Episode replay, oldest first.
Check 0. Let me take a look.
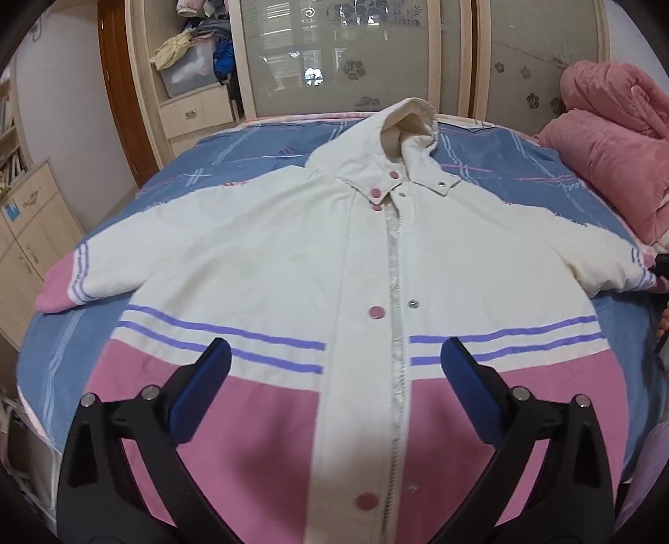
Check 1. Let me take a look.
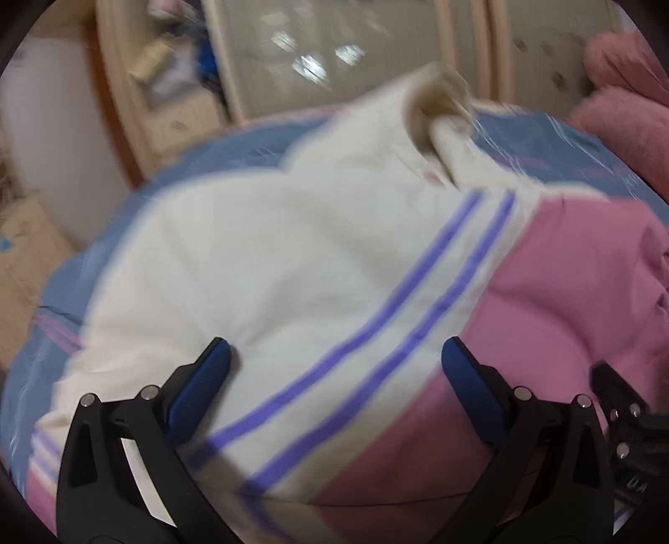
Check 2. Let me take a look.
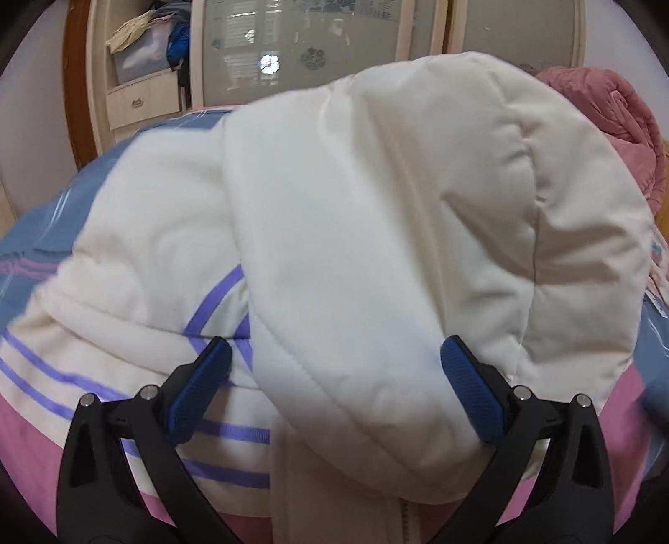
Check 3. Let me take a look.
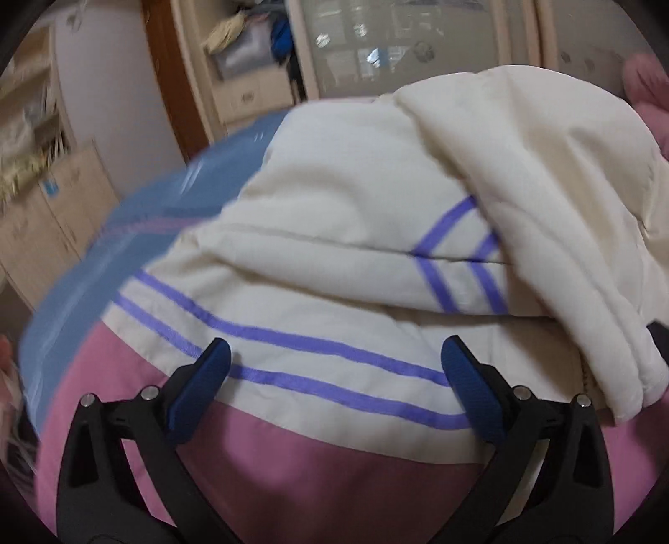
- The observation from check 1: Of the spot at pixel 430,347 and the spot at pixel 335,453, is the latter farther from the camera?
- no
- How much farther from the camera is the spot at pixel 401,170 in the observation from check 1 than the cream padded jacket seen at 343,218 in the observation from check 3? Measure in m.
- 0.070 meters
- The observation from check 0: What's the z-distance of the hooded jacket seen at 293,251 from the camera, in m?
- around 0.274 meters
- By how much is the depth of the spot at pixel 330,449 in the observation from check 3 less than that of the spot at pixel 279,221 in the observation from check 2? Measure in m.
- 0.024 meters
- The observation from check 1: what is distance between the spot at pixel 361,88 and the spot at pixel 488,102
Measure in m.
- around 0.427 meters
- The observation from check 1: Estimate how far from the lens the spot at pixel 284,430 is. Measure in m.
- around 0.083 meters
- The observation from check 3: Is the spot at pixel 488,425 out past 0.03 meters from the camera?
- yes
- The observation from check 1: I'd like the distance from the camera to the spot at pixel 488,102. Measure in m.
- around 0.590 meters
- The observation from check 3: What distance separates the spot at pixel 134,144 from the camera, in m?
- around 1.257 meters
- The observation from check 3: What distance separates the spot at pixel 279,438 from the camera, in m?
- around 0.081 meters
